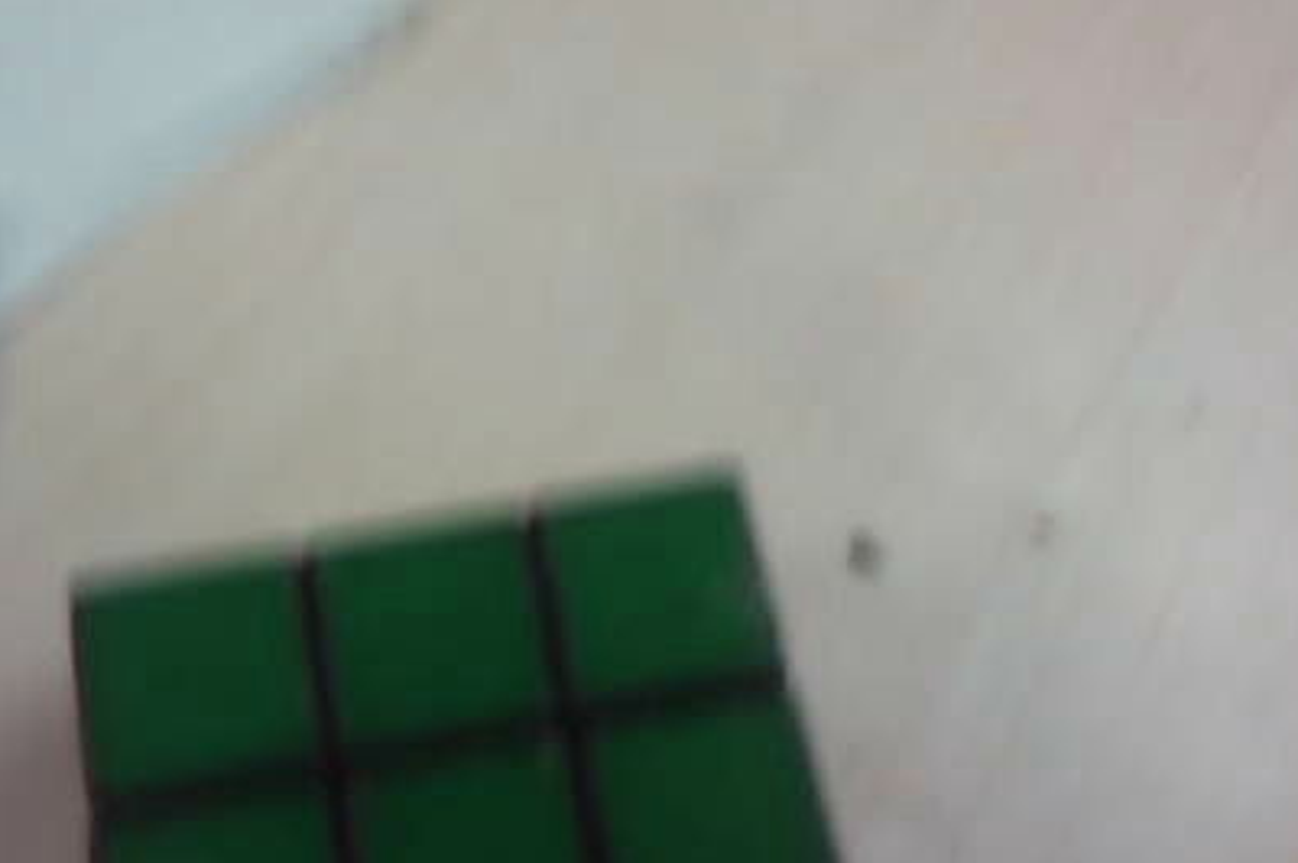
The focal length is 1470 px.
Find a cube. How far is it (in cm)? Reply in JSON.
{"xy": [433, 611], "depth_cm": 11.9}
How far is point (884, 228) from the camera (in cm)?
20.1
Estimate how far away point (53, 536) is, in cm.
17.5
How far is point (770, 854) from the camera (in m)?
0.115
